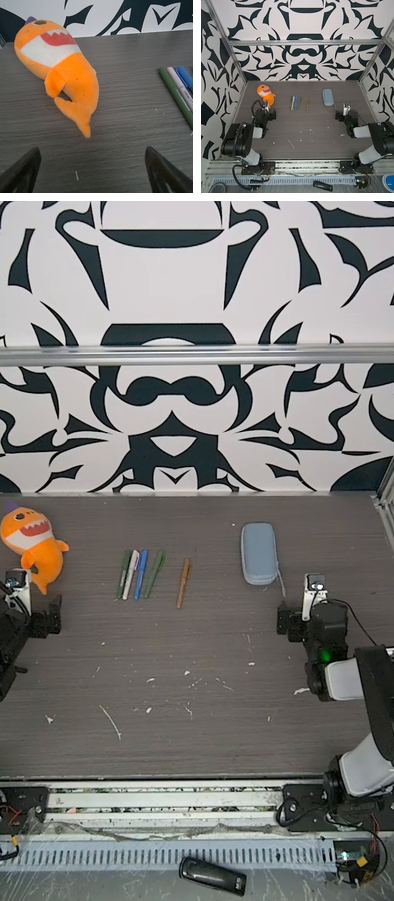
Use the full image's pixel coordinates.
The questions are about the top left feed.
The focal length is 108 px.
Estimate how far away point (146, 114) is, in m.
0.188
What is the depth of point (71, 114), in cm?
13.9
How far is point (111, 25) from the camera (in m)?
0.405
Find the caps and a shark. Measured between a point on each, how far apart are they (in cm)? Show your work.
Caps: at (183, 76), depth ≈ 23.3 cm
Shark: at (59, 70), depth ≈ 18.2 cm
Gap across the image ≈ 25.2 cm
Depth gap = 23.3 - 18.2 = 5.1 cm
Straight-line distance = √(gap across the image² + depth gap²) = √(25.2² + 5.1²) = 25.7 cm
